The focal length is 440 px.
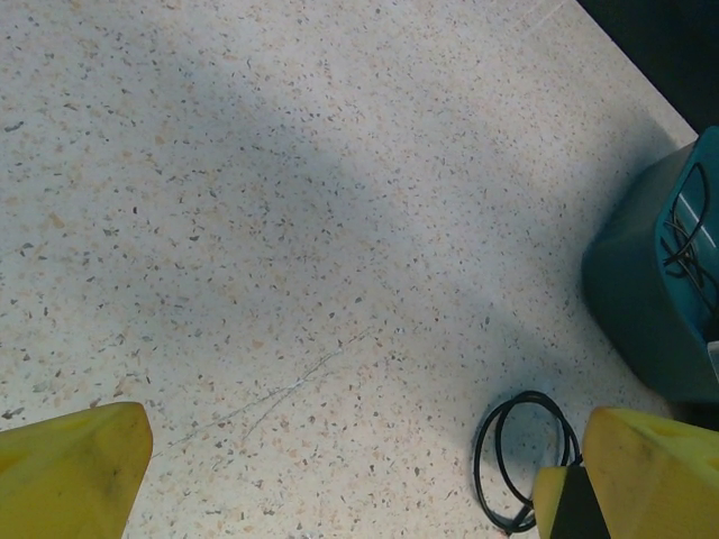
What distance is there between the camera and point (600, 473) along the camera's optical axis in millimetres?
87

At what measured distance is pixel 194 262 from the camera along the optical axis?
20.7 centimetres

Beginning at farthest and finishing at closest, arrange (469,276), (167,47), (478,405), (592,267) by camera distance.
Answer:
1. (592,267)
2. (469,276)
3. (478,405)
4. (167,47)

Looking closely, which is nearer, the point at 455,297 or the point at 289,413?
the point at 289,413

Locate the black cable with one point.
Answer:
(522, 450)

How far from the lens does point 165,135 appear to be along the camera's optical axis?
0.217m

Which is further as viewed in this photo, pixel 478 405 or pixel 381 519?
pixel 478 405

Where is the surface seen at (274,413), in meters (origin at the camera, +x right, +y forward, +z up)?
(-0.040, 0.206, -0.068)

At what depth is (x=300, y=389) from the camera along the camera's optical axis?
21.5 centimetres

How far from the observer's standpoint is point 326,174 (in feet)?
0.839

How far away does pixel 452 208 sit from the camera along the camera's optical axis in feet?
0.974

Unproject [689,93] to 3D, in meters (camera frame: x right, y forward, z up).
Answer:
(0.383, 0.502, 0.203)

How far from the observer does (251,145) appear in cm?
23.8

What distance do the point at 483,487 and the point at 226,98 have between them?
263 mm

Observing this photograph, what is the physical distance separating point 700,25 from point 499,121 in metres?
0.295

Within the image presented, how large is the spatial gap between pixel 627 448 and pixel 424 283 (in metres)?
0.191

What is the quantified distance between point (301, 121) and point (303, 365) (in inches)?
5.54

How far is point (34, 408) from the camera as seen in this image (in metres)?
0.164
